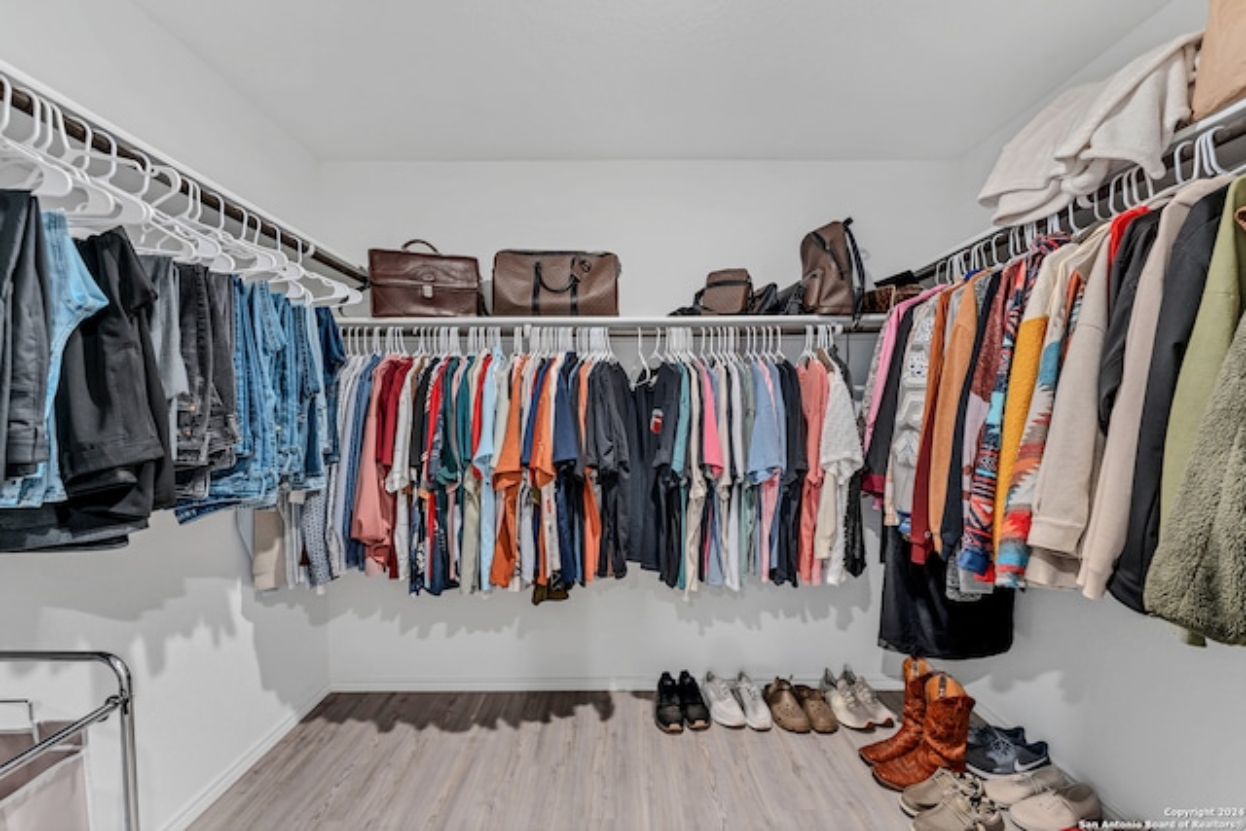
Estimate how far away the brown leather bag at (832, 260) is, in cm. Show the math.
Edges: (830, 222), (835, 315)
Real span across the line of sight ≈ 37.2 cm
Span in pixels = sqrt((835 - 830)^2 + (315 - 222)^2) = 93 px
Focal length ≈ 540 px
Distance from the camera = focal length * real span / span in pixels = 540 * 37.2 / 93 = 216.0 cm
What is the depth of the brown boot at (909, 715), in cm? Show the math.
Edges: (923, 658), (869, 765)
Real span across the line of sight ≈ 44.6 cm
Span in pixels = sqrt((923 - 869)^2 + (765 - 658)^2) = 120 px
Distance from the camera = focal length * real span / span in pixels = 540 * 44.6 / 120 = 200.7 cm
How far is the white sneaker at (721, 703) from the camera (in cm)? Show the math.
Edges: (707, 672), (735, 728)
Real span across the line of sight ≈ 26.5 cm
Span in pixels = sqrt((735 - 707)^2 + (728 - 672)^2) = 63 px
Distance from the camera = focal length * real span / span in pixels = 540 * 26.5 / 63 = 227.1 cm
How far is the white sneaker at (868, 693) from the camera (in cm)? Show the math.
Edges: (843, 667), (894, 726)
Real span across the line of sight ≈ 32.8 cm
Span in pixels = sqrt((894 - 843)^2 + (726 - 667)^2) = 78 px
Distance from the camera = focal length * real span / span in pixels = 540 * 32.8 / 78 = 227.1 cm
